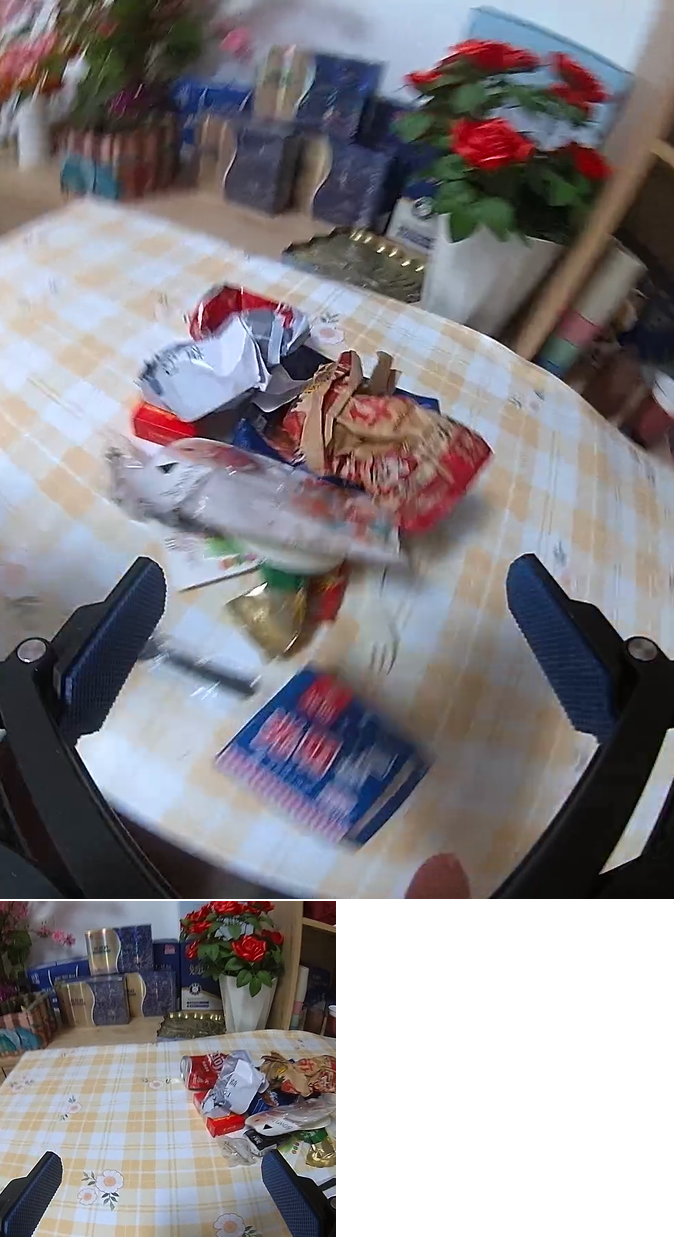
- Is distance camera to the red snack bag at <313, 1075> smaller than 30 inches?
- Yes
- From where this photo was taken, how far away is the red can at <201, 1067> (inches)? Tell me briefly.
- Approximately 18 inches.
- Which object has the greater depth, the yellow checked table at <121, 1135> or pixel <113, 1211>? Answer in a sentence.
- The yellow checked table at <121, 1135> is deeper.
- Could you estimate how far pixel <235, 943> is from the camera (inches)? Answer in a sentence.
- The depth is 20 inches.
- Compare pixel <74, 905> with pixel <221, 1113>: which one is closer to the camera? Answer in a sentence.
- Pixel <221, 1113> is closer.
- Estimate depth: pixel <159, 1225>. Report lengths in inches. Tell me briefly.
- Somewhere near 10 inches.
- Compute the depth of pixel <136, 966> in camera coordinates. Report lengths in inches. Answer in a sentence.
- Pixel <136, 966> sits about 30 inches away.
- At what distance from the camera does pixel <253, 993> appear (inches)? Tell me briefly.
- Approximately 21 inches.
